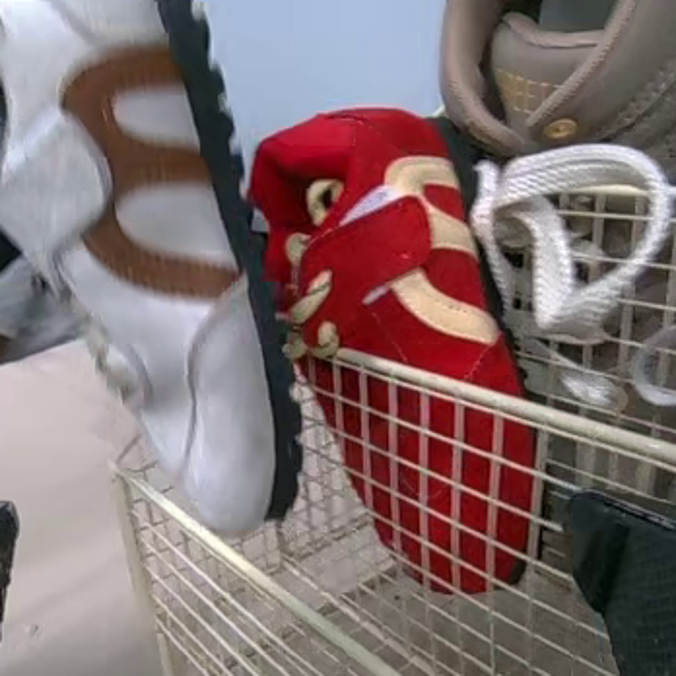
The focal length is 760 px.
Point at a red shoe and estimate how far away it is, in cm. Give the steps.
Pixel: (371, 251)
Edges: (329, 115), (474, 590)
Size in pixels = √((474 - 329)² + (590 - 115)²) = 497 px
Real size ≈ 15.4 cm
Depth = focal length · real size / size in pixels = 760 · 15.4 / 497 = 23.5 cm
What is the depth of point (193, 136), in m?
0.179
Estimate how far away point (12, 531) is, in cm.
9.8
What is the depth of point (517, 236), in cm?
22.5
